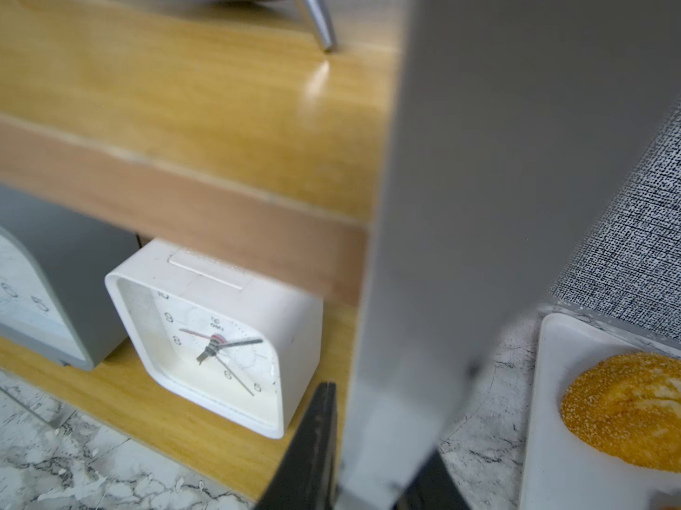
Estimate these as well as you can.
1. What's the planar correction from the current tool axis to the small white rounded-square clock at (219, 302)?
Jog 5.6 cm left and 0.8 cm up.
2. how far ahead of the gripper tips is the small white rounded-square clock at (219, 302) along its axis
Around 3.3 cm to go.
